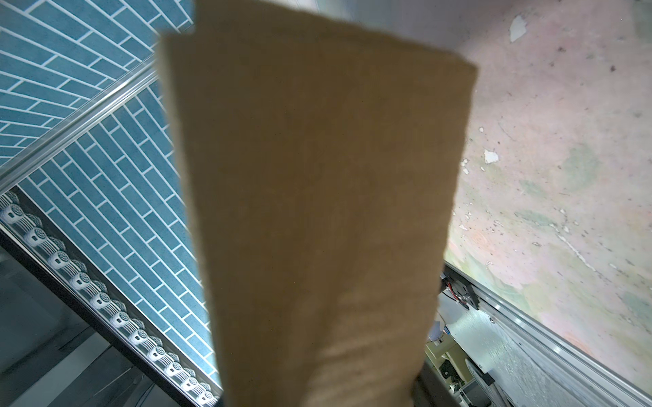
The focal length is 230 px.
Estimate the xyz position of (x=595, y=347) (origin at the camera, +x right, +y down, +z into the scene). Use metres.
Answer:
(0.256, 0.122, 0.221)

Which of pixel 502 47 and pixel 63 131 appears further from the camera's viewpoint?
pixel 63 131

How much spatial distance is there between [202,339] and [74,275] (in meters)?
0.414

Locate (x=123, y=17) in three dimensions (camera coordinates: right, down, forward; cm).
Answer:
(-43.1, -37.9, 47.7)

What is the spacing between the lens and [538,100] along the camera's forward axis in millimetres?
140

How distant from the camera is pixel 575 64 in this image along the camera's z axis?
0.115 metres

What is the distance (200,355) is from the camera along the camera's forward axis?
0.809m

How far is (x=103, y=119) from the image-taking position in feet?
2.092

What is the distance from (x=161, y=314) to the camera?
76.1 centimetres

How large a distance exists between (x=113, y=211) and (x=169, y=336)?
16.51 inches

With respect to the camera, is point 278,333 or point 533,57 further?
point 533,57

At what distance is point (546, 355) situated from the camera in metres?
0.313

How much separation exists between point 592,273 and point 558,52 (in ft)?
0.516

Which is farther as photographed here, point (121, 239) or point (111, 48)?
point (121, 239)

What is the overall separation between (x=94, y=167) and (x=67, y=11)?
1.273ft

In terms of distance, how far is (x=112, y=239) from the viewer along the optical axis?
2.285 feet

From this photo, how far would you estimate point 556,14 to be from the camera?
0.111m
